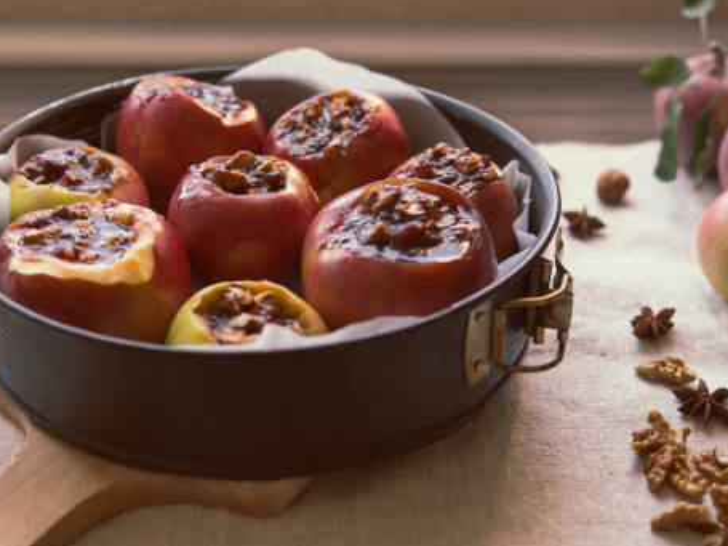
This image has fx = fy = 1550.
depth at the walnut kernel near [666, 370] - 64.0 cm.
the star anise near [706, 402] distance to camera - 62.0 cm.
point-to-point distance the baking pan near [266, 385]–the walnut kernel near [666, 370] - 19.6 cm.
